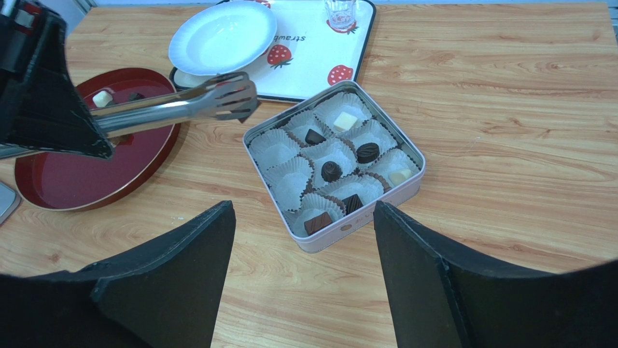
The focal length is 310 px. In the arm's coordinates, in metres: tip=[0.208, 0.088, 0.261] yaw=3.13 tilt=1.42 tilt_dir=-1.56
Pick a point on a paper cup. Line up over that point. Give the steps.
Paper cup: pixel (286, 177)
Going straight down, the gripper lands at: (341, 296)
Error right in the picture ≈ -0.063 m
Error up in the picture ≈ 0.149 m
Picture right, in the arm's axes = (cos(yaw), sin(yaw)) = (cos(3.13), sin(3.13)) = (-1.000, 0.012)
Picture up, in the arm's axes = (-sin(yaw), cos(yaw)) = (-0.012, -1.000)
Move = error right × picture right + error up × picture up = -0.063 × (-1.000, 0.012) + 0.149 × (-0.012, -1.000) = (0.061, -0.150) m
New position = tip + move = (0.208, 0.088) + (0.061, -0.150) = (0.269, -0.062) m
Distance to move = √(0.061² + (-0.150)²) = 0.162 m
Lined up to begin with (within 0.02 m)? 0.162 ≥ 0.02, so no
